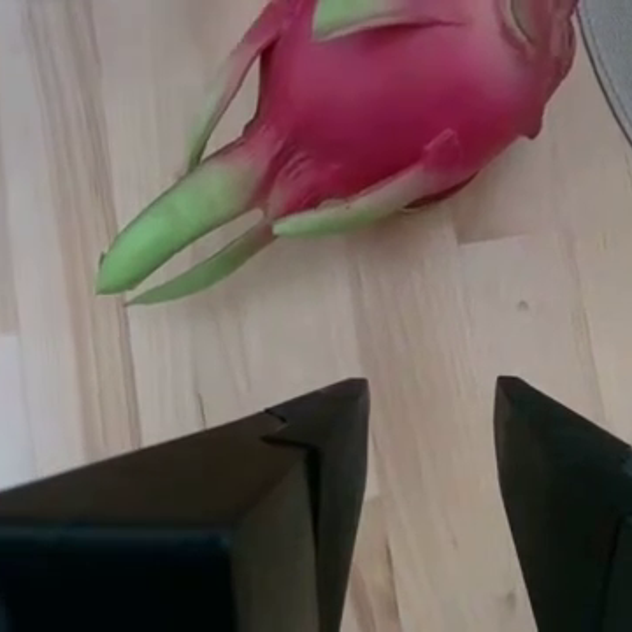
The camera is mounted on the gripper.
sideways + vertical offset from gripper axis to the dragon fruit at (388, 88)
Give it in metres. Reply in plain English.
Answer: For the TCP to aim directly at the dragon fruit at (388, 88), the required in-plane correction is 0.01m left and 0.06m up.
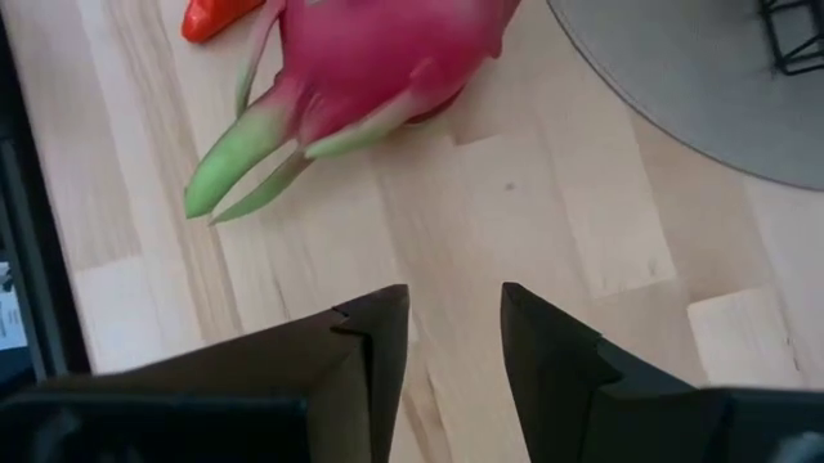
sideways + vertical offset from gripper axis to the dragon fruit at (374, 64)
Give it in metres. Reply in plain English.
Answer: For the TCP to aim directly at the dragon fruit at (374, 64), the required in-plane correction is 0.03m left and 0.06m up.
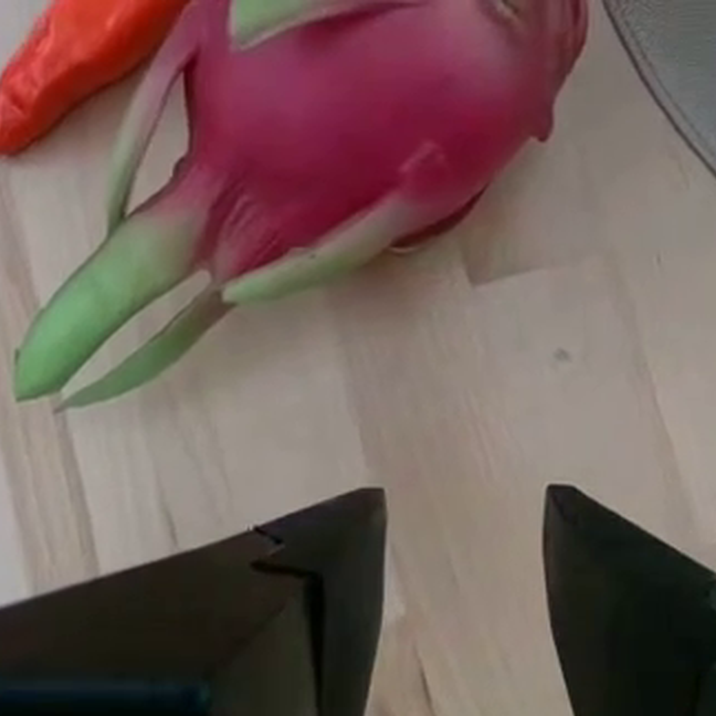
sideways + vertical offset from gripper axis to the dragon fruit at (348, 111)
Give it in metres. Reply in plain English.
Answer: For the TCP to aim directly at the dragon fruit at (348, 111), the required in-plane correction is 0.02m left and 0.06m up.
